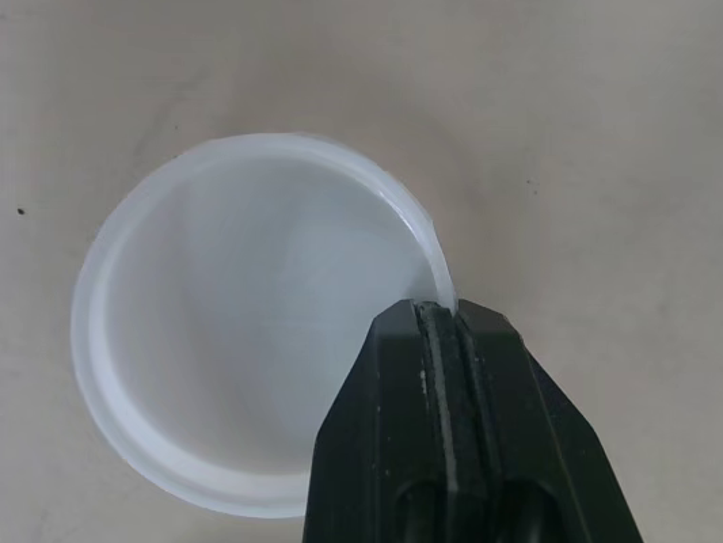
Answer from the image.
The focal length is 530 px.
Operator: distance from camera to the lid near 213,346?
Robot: 10.7 cm
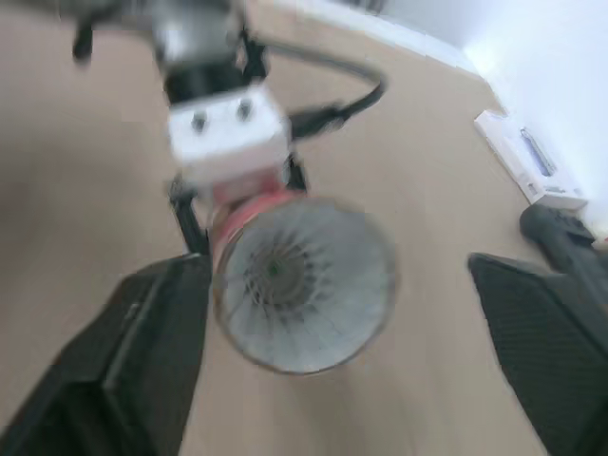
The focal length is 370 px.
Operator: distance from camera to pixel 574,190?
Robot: 61.4 cm
